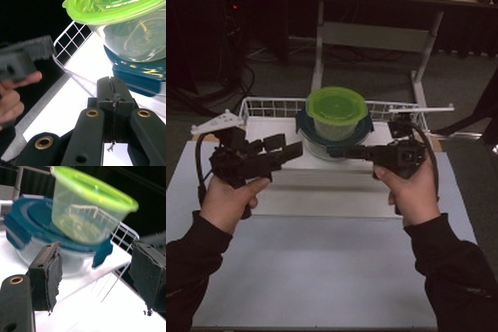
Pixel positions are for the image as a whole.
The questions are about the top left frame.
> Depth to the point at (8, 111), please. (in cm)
23.4 cm.
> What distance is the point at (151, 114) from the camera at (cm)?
7.0 cm.
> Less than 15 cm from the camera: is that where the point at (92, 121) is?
Yep.
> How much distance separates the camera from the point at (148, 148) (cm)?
5.4 cm.
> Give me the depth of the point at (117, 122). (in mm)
83 mm.
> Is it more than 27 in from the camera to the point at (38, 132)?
Nope.
